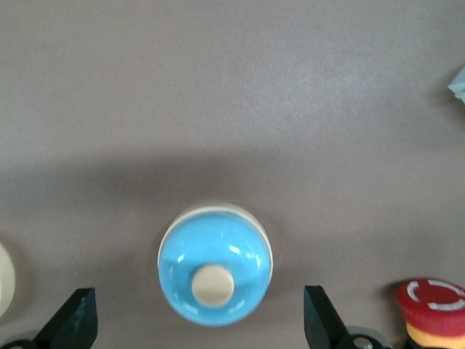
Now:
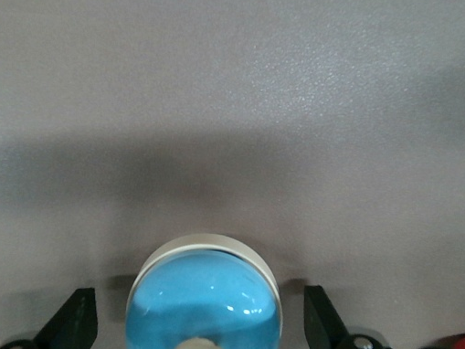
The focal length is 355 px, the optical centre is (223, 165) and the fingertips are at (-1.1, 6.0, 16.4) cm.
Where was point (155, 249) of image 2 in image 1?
[177, 217]
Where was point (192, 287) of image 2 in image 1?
[207, 237]
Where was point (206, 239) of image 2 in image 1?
[217, 205]
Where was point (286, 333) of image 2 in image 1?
[276, 284]
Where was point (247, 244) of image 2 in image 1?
[248, 212]
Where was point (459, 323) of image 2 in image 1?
[404, 271]
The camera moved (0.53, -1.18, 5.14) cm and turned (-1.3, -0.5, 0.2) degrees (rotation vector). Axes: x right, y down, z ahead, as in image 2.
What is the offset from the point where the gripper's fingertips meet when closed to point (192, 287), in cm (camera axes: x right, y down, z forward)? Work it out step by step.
In image 1: (207, 237)
Lens distortion: small
With the camera's turn undone = (207, 237) rotated by (1.3, 0.5, -0.2) degrees = (210, 229)
Shift in y = 229 - 287 = -58 px
Pixels from centre = 229 - 165 = 64 px
Depth = (focal length * move down - pixels from centre * move ahead) / shift = (355 * (-1.18) - 64 * 5.14) / (-58) = (-418.9 - 328.96) / (-58) = -747.86 / (-58) = 12.9 cm
Right of the camera = (x - centre x) * depth / focal length = (192 - 223) * 12.9 / 355 = -1.1 cm
Down from the camera = (y - centre y) * depth / focal length = (287 - 165) * 12.9 / 355 = 4.4 cm
From the fingertips = (right, down, depth) - fingertips = (-1.1, 4.4, 12.9) - (-1.1, 6.0, 16.4) = (0.0, -1.6, -3.5) cm
If I closed now, would that point be between the fingertips? no
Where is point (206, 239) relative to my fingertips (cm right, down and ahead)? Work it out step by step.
In image 1: (217, 205)
Lens distortion: small
With the camera's turn undone = (217, 205) rotated by (1.3, 0.5, -0.2) degrees = (220, 197)
Shift in y = 197 - 239 = -42 px
Pixels from centre = 197 - 165 = 32 px
Depth = (focal length * move down - pixels from centre * move ahead) / shift = (355 * (-1.18) - 32 * 5.14) / (-42) = (-418.9 - 164.48) / (-42) = -583.38 / (-42) = 13.9 cm
Right of the camera = (x - centre x) * depth / focal length = (206 - 223) * 13.9 / 355 = -0.7 cm
Down from the camera = (y - centre y) * depth / focal length = (239 - 165) * 13.9 / 355 = 2.9 cm
From the fingertips = (right, down, depth) - fingertips = (-0.7, 2.9, 13.9) - (-1.1, 6.0, 16.4) = (0.4, -3.1, -2.5) cm
If I closed now, would that point be between the fingertips? no
